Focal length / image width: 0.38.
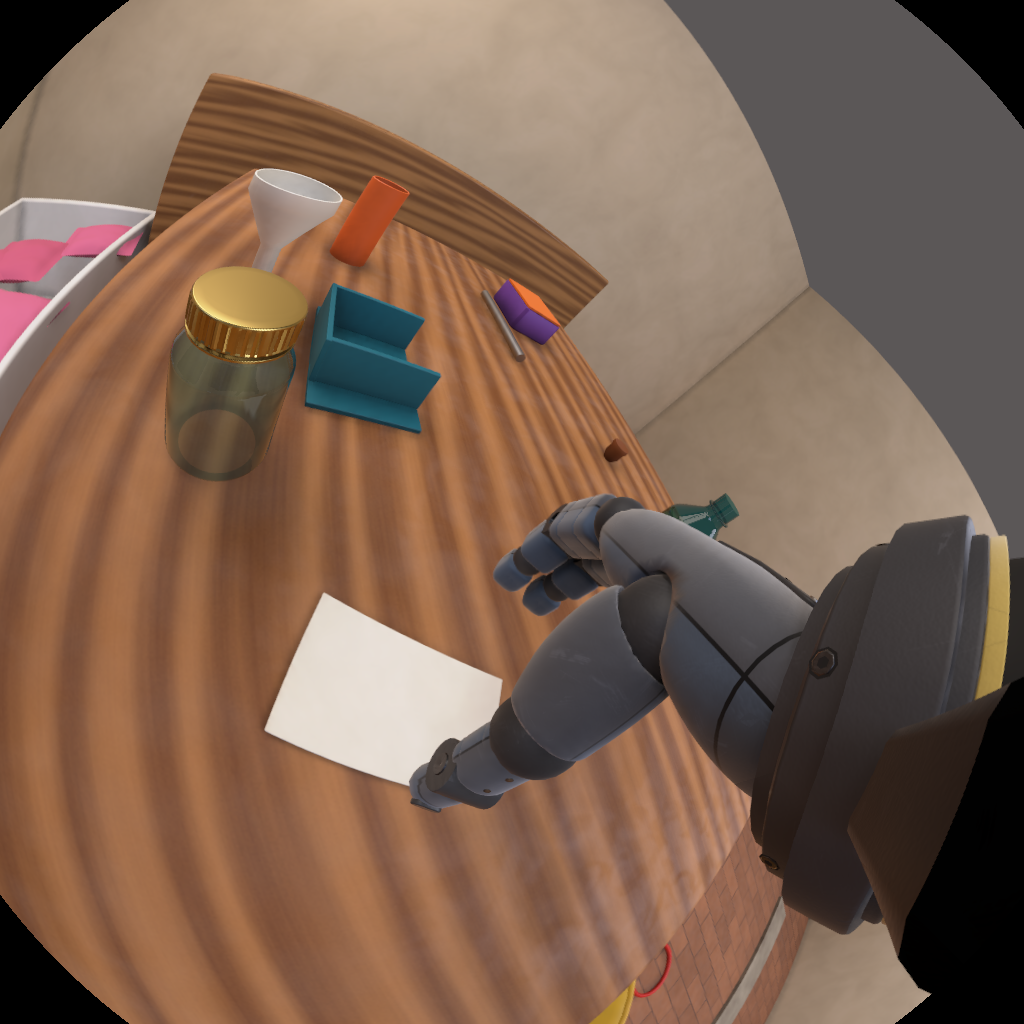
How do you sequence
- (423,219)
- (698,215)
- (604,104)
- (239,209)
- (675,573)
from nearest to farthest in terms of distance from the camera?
(675,573)
(239,209)
(423,219)
(604,104)
(698,215)

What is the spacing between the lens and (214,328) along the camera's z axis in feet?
0.357

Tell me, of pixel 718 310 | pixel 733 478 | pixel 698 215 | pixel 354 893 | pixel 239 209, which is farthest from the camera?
pixel 733 478

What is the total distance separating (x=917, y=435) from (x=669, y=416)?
215.7cm

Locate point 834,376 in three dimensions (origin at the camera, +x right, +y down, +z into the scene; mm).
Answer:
(2441, -1026, 2068)

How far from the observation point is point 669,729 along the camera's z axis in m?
0.303

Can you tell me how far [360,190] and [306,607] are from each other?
116.6 centimetres

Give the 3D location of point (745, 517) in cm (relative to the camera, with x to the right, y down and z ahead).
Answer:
(179.1, 4.2, 258.5)

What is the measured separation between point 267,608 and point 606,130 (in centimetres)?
209.5

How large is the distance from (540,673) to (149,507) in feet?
0.671

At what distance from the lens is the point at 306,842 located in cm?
10.5

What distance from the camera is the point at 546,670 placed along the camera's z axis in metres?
0.073

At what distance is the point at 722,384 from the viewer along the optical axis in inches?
109.94

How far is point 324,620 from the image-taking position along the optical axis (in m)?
0.175

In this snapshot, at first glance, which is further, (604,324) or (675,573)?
(604,324)

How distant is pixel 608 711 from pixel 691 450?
3.321 meters

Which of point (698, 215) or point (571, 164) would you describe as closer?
point (571, 164)

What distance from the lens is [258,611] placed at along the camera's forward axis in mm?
155

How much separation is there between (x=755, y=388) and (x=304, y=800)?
11.135 ft

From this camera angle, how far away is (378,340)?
0.342m

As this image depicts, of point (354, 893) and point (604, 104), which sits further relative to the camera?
point (604, 104)

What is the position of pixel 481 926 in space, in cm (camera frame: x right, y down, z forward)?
(-1.6, 21.5, 11.6)

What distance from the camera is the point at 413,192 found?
0.820m
